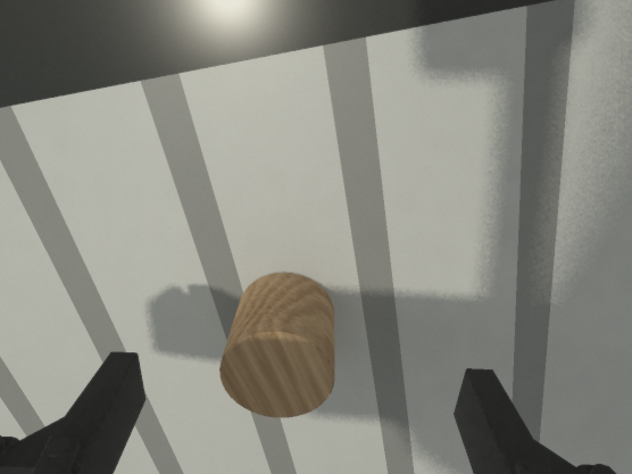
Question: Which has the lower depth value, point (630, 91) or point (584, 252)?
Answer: Point (630, 91)

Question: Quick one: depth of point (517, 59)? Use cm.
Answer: 13.4 cm

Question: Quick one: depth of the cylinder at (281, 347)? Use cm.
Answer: 14.2 cm

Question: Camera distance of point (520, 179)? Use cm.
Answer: 15.1 cm

